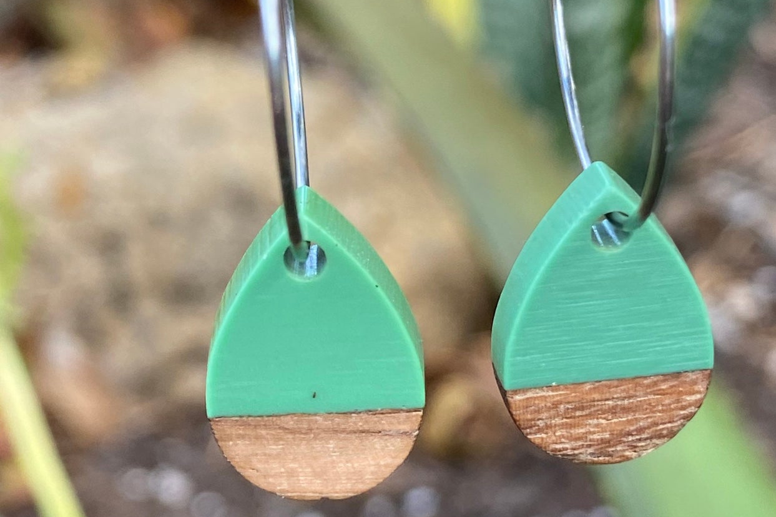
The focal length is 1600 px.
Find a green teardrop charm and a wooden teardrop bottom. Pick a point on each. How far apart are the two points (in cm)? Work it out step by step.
Green teardrop charm: pixel (315, 361), depth ~ 9.1 cm
Wooden teardrop bottom: pixel (319, 449), depth ~ 9.3 cm
Difference in the image plane ~ 0.5 cm
Depth difference = 9.3 - 9.1 = 0.2 cm
Distance = sqrt(difference in the image plane**2 + depth difference**2) = sqrt(0.5**2 + 0.2**2) = 0.5 cm
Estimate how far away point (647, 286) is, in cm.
9.1
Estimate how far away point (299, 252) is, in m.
0.088
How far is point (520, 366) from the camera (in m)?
0.092
